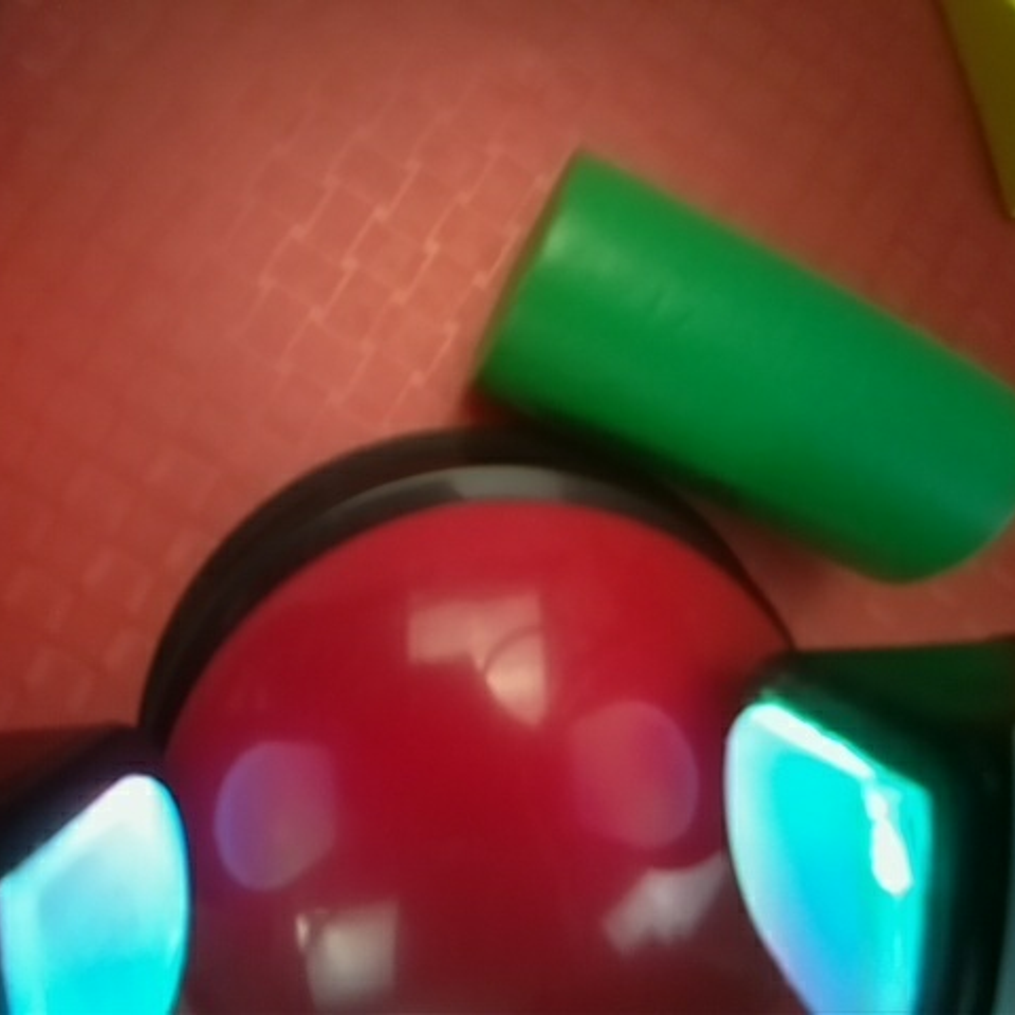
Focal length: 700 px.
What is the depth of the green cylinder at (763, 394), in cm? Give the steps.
Real span ≈ 2.6 cm
Edge pixels: (716, 496), (820, 276)
Span in pixels = sqrt((820 - 716)^2 + (496 - 276)^2) = 243 px
Depth = focal length * real span / span in pixels = 700 * 2.6 / 243 = 7.5 cm
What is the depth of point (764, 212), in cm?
9.5
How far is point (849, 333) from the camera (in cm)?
7.0
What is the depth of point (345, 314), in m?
0.092
